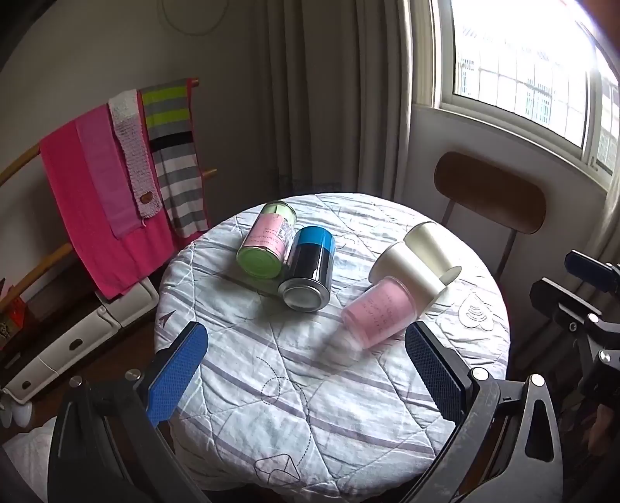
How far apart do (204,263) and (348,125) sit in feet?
2.657

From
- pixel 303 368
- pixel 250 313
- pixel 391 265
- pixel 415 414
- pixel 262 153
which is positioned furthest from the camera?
pixel 262 153

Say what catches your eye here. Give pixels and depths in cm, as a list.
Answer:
- blue-and-black can (310, 271): 28.0 cm
- wooden chair (490, 191): 59.9 cm
- round quilted table (294, 387): 22.4 cm
- green-and-pink can (267, 241): 32.5 cm
- pink cup (378, 315): 23.2 cm

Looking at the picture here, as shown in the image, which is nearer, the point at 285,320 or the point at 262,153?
the point at 285,320

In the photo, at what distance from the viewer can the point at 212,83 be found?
38.71 inches

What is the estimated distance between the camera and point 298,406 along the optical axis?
0.676 ft

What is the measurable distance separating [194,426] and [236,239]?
0.324 metres

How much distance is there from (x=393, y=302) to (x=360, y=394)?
10.4cm

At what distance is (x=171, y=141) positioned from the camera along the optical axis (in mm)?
802

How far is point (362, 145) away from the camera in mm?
877

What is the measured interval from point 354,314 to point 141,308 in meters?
1.182

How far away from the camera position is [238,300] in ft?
1.048

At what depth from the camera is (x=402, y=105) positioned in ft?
2.182

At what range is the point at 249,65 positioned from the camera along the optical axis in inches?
41.48

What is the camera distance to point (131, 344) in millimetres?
954

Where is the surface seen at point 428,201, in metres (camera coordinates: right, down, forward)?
(0.506, -0.221, 0.869)

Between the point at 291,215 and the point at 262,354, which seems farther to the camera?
the point at 291,215

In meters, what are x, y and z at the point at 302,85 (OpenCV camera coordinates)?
(-0.009, -0.803, 0.924)
